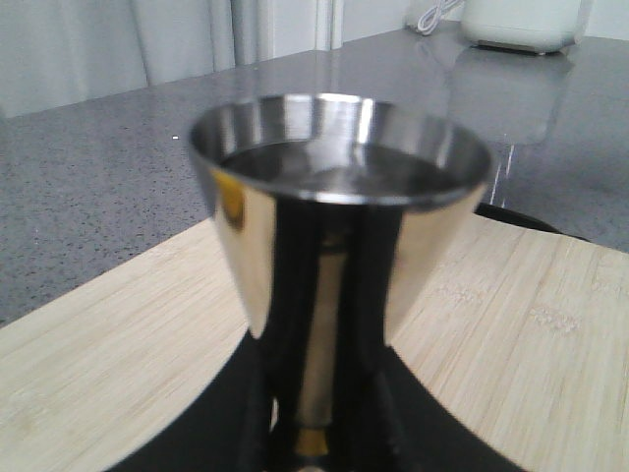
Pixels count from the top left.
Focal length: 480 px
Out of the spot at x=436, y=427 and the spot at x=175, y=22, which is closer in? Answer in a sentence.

The spot at x=436, y=427 is closer.

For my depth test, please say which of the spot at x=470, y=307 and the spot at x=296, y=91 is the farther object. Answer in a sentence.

The spot at x=296, y=91 is deeper.

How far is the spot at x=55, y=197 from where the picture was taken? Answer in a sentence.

The depth is 345mm.

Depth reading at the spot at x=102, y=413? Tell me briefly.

Looks like 168mm.

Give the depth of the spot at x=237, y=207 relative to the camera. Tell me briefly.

Approximately 63mm.

